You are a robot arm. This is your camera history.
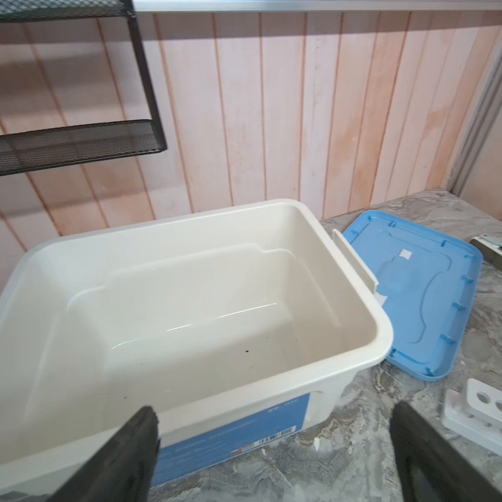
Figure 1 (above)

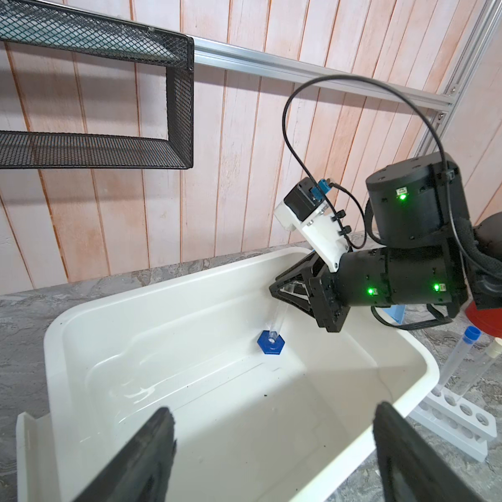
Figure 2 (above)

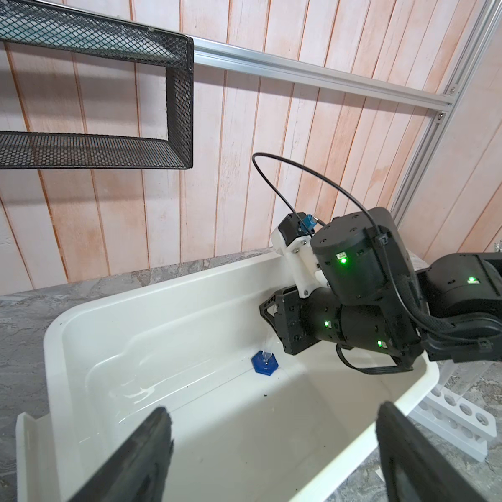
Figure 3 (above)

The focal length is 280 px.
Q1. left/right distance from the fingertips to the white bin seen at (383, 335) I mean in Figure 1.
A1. Approximately 93 millimeters to the right.

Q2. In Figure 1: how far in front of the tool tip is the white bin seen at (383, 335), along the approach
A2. The white bin seen at (383, 335): 116 millimeters.

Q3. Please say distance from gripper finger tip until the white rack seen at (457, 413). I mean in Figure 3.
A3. approx 437 millimeters

